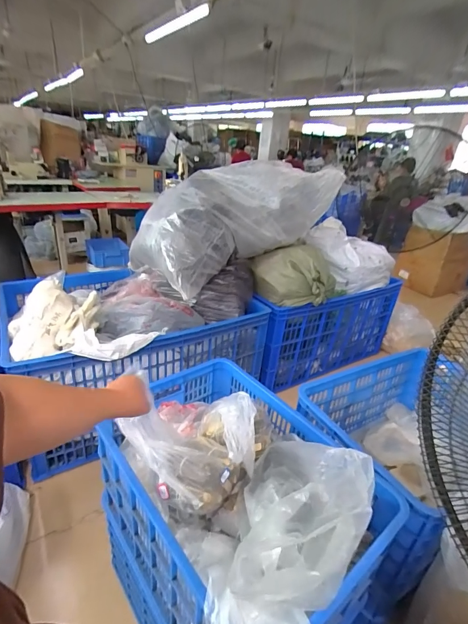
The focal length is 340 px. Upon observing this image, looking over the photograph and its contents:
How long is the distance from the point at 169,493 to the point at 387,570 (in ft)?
1.689

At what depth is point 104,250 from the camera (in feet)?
7.596

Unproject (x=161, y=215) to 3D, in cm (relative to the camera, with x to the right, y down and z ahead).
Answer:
(-28.8, -38.6, 134.5)

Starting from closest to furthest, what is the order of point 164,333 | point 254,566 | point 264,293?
point 254,566 < point 164,333 < point 264,293

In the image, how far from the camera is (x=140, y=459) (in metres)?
0.783

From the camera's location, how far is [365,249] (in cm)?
185.5

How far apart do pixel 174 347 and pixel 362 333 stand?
1274 mm

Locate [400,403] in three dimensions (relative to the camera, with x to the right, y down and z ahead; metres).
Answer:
(0.625, 0.342, 1.266)

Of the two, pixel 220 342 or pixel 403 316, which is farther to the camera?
pixel 403 316

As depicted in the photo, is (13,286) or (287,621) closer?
(287,621)

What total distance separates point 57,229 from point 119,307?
1.213 m

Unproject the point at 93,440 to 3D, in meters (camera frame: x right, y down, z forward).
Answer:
(-0.546, 0.499, 1.311)

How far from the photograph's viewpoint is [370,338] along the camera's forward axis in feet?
6.966

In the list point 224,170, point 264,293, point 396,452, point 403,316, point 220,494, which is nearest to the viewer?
point 220,494

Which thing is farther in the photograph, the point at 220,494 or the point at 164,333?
the point at 164,333

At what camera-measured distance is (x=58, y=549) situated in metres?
1.196

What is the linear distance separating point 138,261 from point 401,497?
51.95 inches

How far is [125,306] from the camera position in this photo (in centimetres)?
129.3

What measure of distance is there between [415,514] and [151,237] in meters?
1.190

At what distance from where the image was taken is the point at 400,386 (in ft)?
4.031

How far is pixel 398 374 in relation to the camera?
117.3cm

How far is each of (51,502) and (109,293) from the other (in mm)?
851

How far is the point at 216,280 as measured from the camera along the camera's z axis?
4.850 feet
